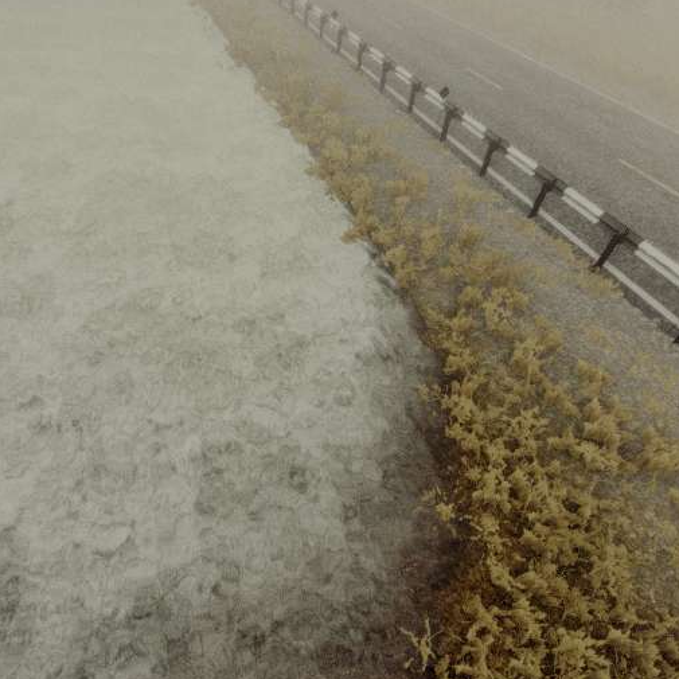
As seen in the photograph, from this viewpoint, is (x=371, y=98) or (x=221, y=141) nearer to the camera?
(x=221, y=141)

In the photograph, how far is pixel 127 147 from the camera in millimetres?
12458

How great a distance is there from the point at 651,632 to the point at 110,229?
37.5 feet

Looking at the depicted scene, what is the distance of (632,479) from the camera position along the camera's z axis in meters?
5.96

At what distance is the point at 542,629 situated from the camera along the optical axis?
4804 millimetres

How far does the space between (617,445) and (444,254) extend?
475cm

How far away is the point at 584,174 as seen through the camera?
1136cm

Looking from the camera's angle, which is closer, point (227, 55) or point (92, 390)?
point (92, 390)

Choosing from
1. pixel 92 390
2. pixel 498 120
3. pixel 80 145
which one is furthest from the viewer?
pixel 498 120

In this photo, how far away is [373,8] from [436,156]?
49.3ft

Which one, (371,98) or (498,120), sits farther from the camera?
(371,98)

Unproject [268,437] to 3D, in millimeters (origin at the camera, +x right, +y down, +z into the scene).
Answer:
(-1072, 1464, 6300)

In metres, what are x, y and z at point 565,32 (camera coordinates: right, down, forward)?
(10.27, -14.00, 20.66)

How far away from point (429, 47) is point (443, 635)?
2019cm

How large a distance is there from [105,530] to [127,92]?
51.3 ft

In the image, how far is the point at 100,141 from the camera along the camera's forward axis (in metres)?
12.6

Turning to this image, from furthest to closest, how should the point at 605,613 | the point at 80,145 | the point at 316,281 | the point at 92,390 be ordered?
the point at 80,145 → the point at 316,281 → the point at 92,390 → the point at 605,613

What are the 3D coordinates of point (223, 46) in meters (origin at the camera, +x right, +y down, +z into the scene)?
(-4.97, -12.44, 18.47)

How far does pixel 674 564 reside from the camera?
5.22 meters

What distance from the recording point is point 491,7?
24.6 meters

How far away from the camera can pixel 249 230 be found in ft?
32.9

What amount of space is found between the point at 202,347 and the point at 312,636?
473cm

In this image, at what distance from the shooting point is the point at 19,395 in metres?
6.48
